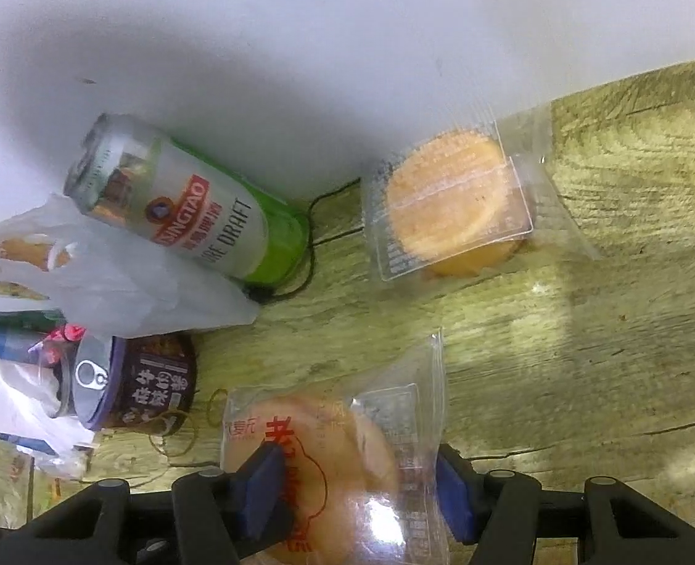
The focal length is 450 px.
How far off is point [334, 54] from whoever took this picture?

About 8.5 in from the camera.

Tell me if point [3, 432] is farther away than point [275, 124]. (Y/N)

Y

Point [26, 200] — depth?

It's about 12.0 in away.

Please compute the straight-line distance between point [275, 124] and point [334, 54].

Straight line: 2.4 in.

Distance between point [500, 169] and point [26, 200] please

My estimate is 13.6 in.

Is point [566, 335] at a shallower depth than point [396, 298]? (Y/N)

Y

